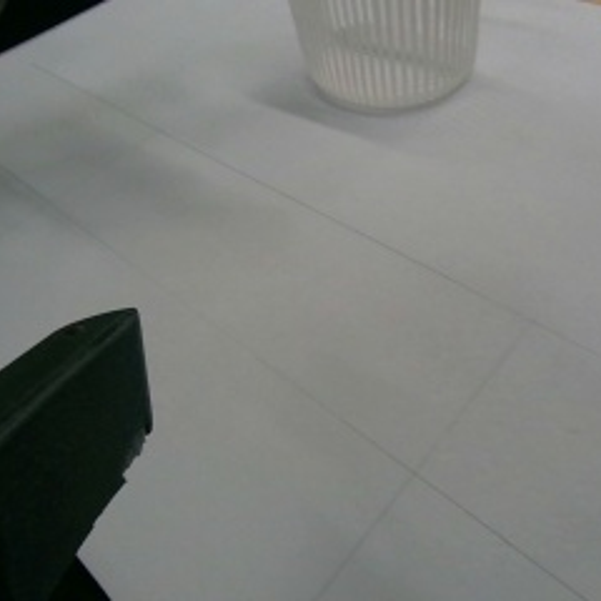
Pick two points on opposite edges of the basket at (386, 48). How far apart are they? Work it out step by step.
Physical size ≈ 11.6 cm
Edge pixels: (304, 56), (474, 56)
Size in pixels = 474 - 304 = 170 px
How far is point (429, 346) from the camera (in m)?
0.257
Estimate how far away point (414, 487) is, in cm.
21.7
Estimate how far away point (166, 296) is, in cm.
29.7
